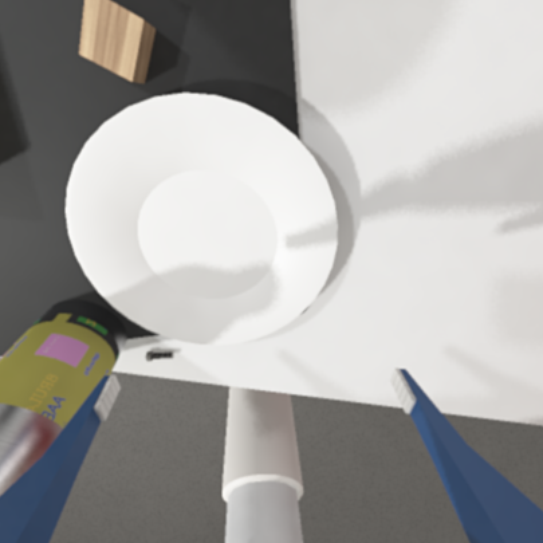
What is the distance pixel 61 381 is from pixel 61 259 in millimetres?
72

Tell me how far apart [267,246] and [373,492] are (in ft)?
7.21

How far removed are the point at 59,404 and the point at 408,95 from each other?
220 mm

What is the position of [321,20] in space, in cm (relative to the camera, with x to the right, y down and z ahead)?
(2.0, -10.2, 12.3)

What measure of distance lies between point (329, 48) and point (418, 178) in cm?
7.7

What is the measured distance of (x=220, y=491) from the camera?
1620 millimetres

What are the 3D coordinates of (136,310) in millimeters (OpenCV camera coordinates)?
(-85, 24, 171)

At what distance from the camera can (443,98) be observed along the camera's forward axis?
0.462 ft

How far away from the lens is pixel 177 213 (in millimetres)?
152

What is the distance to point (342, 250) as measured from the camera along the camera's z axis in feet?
0.58

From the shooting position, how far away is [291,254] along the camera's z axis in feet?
0.54

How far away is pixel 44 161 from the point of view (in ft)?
0.46

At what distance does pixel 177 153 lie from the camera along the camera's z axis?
13.3cm

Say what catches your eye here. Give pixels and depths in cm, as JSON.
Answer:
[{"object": "bolt", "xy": [158, 355], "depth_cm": 20.5}, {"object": "plate", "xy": [201, 219], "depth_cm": 15.5}, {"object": "bottle", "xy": [0, 431], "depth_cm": 10.7}, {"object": "block", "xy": [115, 38], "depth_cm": 10.7}]

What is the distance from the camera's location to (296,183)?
141mm
